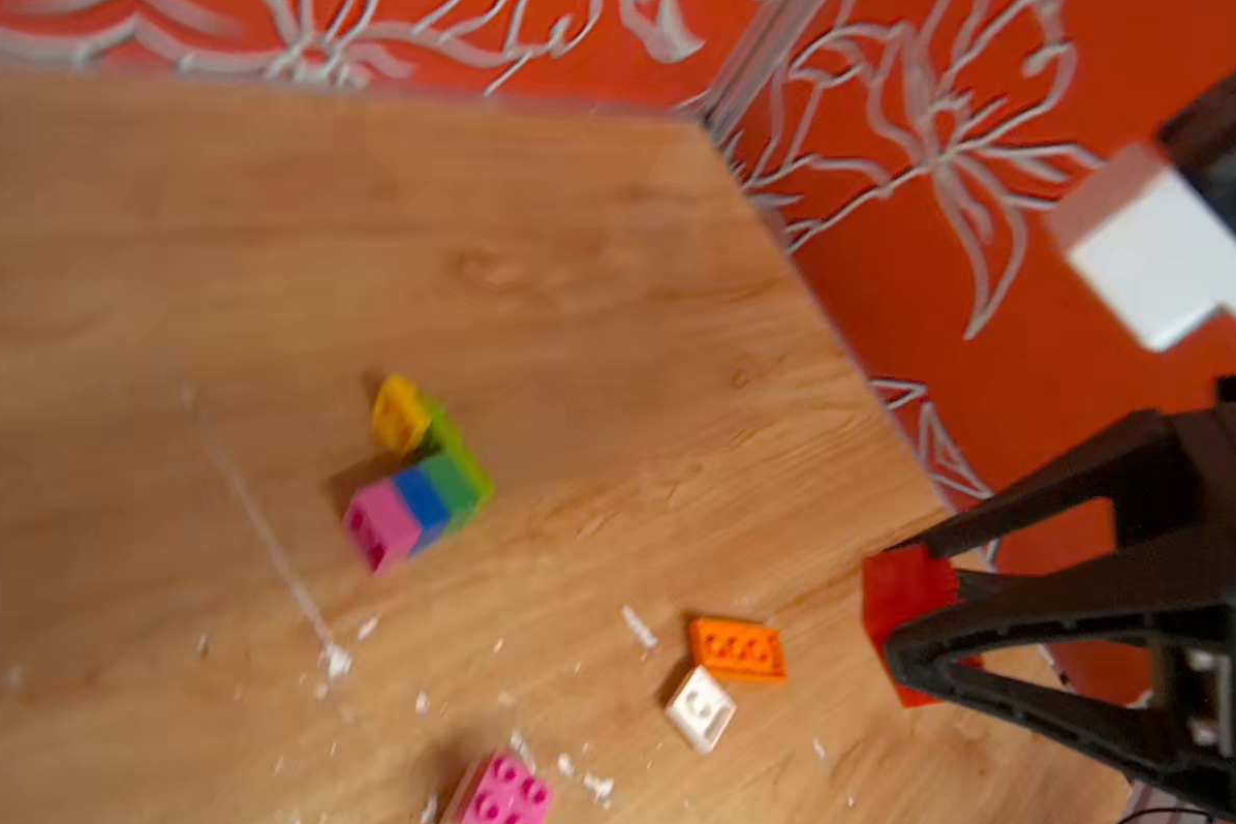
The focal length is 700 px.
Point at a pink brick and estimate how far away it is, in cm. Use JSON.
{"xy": [381, 526], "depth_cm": 33.3}
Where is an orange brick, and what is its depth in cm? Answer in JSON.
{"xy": [740, 651], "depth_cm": 43.0}
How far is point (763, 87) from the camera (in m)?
0.765
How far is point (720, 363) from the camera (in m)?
0.574
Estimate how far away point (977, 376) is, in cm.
67.2
